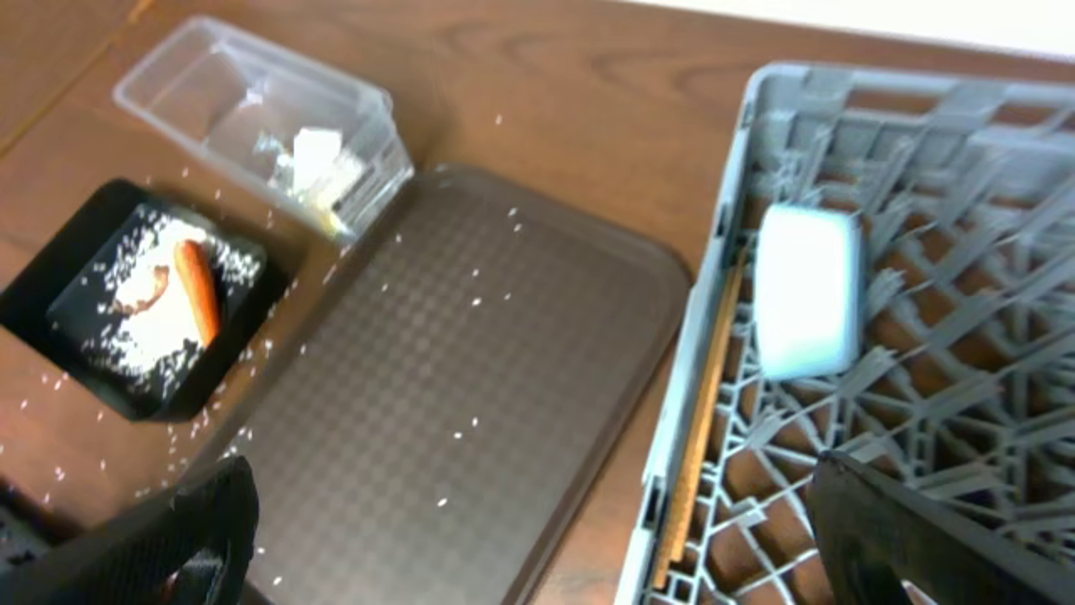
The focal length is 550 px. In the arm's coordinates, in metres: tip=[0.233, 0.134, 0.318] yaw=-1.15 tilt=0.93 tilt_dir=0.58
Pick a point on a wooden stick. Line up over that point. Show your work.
Wooden stick: at (681, 506)
Spot straight below the gripper: (627, 565)
Gap right in the picture ≈ 0.038 m
Gap up in the picture ≈ 0.034 m
Picture right, in the arm's axes = (cos(yaw), sin(yaw)) = (cos(-1.15), sin(-1.15)) = (0.408, -0.913)
Picture up, in the arm's axes = (-sin(yaw), cos(yaw)) = (0.913, 0.408)
Move = gap right × picture right + gap up × picture up = 0.038 × (0.408, -0.913) + 0.034 × (0.913, 0.408) = (0.047, -0.021) m
Target = tip + move = (0.233, 0.134) + (0.047, -0.021) = (0.280, 0.113) m
Distance to move = √(0.047² + (-0.021)²) = 0.051 m
Lined up to begin with (within 0.02 m)? 0.051 ≥ 0.02, so no
